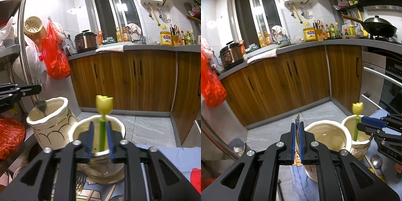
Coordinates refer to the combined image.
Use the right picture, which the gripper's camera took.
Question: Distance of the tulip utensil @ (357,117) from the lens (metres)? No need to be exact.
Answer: 0.17 metres

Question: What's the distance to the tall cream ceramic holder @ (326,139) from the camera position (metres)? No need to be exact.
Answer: 0.17 metres

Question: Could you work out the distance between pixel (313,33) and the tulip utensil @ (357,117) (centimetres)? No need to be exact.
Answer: 132 centimetres

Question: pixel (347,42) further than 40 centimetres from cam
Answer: yes

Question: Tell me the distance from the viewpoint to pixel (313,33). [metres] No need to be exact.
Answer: 1.08 metres

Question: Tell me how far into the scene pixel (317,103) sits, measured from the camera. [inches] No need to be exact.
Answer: 48 inches

